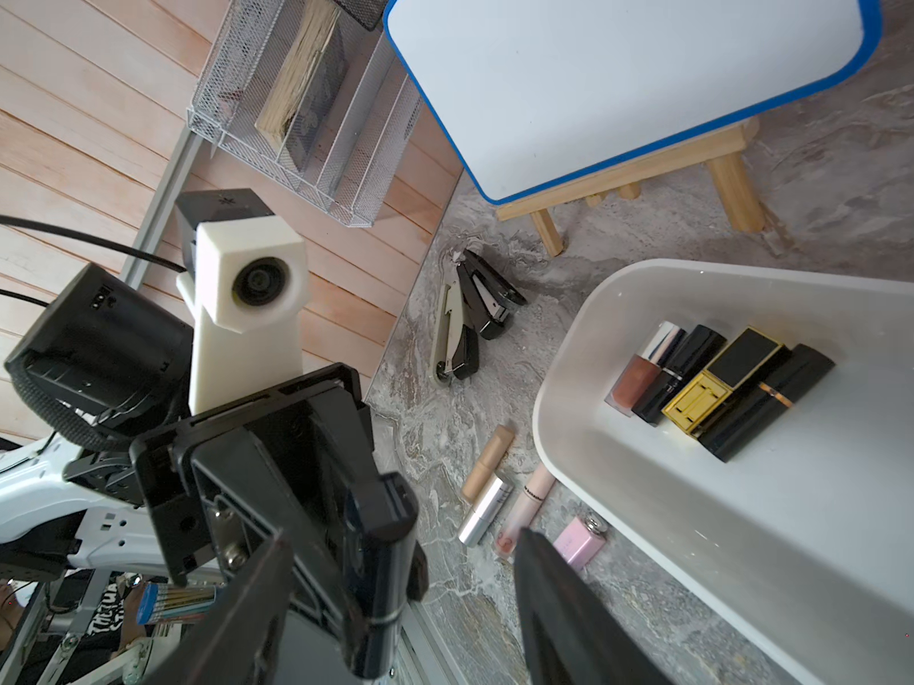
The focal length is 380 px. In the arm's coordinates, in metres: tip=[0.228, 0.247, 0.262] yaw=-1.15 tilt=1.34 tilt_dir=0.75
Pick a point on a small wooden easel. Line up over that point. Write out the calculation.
Small wooden easel: pixel (733, 184)
Where the gripper would land: (788, 633)
Offset right in the picture ≈ 0.107 m, ignoring height (the point only appears left of the landing spot because of the viewpoint)
Offset up in the picture ≈ 0.229 m
Picture right, in the arm's axes = (cos(yaw), sin(yaw)) = (cos(-1.15), sin(-1.15)) = (0.408, -0.913)
Picture up, in the arm's axes = (-sin(yaw), cos(yaw)) = (0.913, 0.408)
Move = offset right · picture right + offset up · picture up = 0.107 · (0.408, -0.913) + 0.229 · (0.913, 0.408) = (0.253, -0.004) m
New position = tip + move = (0.228, 0.247) + (0.253, -0.004) = (0.481, 0.243) m
Length of the move = √(0.253² + (-0.004)²) = 0.253 m
Lined up before moving (within 0.02 m)? 0.253 ≥ 0.02, so no
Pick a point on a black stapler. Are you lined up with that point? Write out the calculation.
Black stapler: pixel (492, 297)
Where the gripper would land: (788, 633)
Offset right in the picture ≈ -0.128 m
Offset up in the picture ≈ 0.335 m
Picture right, in the arm's axes = (cos(yaw), sin(yaw)) = (cos(-1.15), sin(-1.15)) = (0.408, -0.913)
Picture up, in the arm's axes = (-sin(yaw), cos(yaw)) = (0.913, 0.408)
Move = offset right · picture right + offset up · picture up = -0.128 · (0.408, -0.913) + 0.335 · (0.913, 0.408) = (0.254, 0.254) m
New position = tip + move = (0.228, 0.247) + (0.254, 0.254) = (0.482, 0.501) m
Length of the move = √(0.254² + 0.254²) = 0.359 m
Lined up (within 0.02 m)? 0.359 ≥ 0.02, so no
